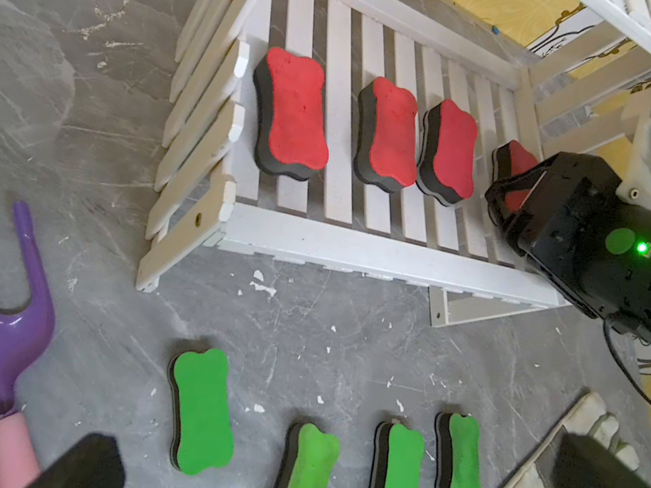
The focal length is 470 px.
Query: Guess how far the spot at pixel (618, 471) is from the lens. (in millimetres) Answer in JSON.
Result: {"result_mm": 84}
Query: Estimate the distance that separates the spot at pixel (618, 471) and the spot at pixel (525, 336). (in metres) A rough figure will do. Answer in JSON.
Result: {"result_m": 0.51}
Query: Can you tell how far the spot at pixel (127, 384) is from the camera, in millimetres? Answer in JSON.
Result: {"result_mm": 322}
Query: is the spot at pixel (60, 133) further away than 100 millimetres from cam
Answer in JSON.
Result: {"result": true}
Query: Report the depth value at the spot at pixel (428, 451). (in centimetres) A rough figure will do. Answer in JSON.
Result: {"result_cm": 44}
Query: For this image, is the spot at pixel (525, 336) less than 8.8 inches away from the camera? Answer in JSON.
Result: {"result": false}
